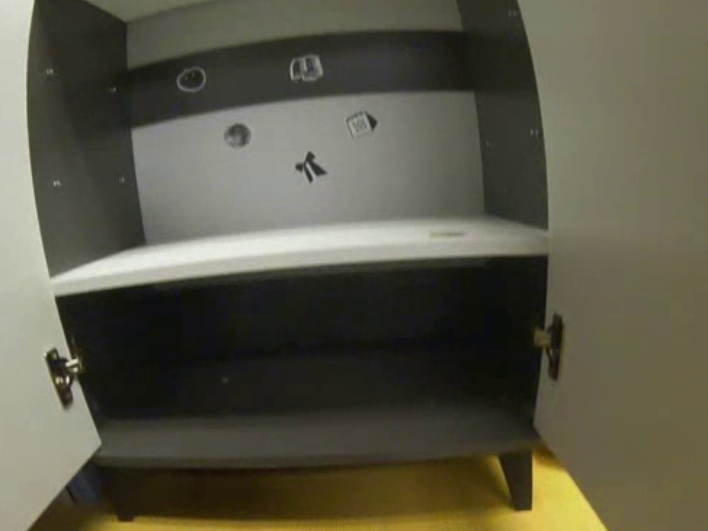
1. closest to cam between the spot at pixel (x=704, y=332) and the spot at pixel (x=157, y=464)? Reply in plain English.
Going with the spot at pixel (x=704, y=332).
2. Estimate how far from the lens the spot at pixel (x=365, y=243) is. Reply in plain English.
Roughly 396mm.
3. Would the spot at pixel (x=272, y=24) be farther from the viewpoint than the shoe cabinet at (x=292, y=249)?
yes
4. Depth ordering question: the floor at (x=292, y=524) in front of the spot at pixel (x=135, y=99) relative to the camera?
yes
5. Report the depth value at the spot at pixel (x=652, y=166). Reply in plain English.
Approximately 228mm.
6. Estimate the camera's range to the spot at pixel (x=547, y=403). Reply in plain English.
I'd estimate 379mm.
